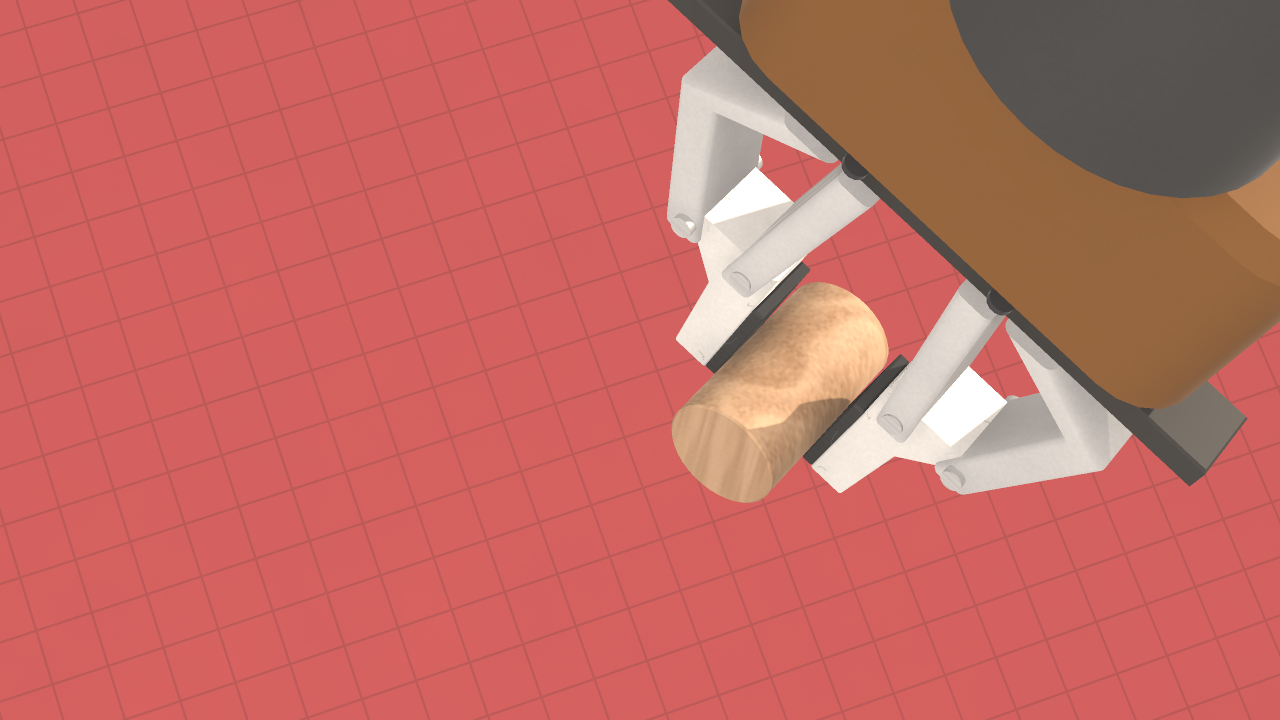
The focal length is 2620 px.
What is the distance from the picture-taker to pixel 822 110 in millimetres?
442

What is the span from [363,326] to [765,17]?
3.402 ft

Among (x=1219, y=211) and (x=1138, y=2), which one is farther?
(x=1219, y=211)

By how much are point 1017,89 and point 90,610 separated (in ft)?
3.572

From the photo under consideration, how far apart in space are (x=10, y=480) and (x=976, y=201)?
3.505 ft

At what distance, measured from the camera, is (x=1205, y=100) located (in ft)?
1.227

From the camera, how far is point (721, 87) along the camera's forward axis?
46.3cm

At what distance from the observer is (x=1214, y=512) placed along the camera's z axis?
1474 millimetres

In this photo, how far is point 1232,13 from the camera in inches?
14.13

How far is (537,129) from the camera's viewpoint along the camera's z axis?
150.2 cm

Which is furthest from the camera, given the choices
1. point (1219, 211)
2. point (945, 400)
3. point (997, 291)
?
point (945, 400)

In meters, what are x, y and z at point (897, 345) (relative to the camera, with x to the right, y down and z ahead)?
(0.146, -0.008, 1.485)

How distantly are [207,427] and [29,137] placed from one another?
197mm

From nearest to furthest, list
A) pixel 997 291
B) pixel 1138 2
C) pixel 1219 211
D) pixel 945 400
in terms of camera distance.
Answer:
pixel 1138 2 → pixel 1219 211 → pixel 997 291 → pixel 945 400

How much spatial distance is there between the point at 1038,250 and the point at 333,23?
44.04 inches

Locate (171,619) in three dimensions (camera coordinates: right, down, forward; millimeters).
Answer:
(-252, 139, 1407)

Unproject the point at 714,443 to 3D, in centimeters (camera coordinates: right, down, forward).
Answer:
(1.4, 1.6, 50.4)

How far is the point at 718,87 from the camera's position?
0.463 m

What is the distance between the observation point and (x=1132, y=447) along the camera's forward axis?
148.0 centimetres

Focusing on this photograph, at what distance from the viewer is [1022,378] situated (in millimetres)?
1486

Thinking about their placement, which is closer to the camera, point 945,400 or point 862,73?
point 862,73

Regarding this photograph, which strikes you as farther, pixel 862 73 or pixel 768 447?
pixel 768 447

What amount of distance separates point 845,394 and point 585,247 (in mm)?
976
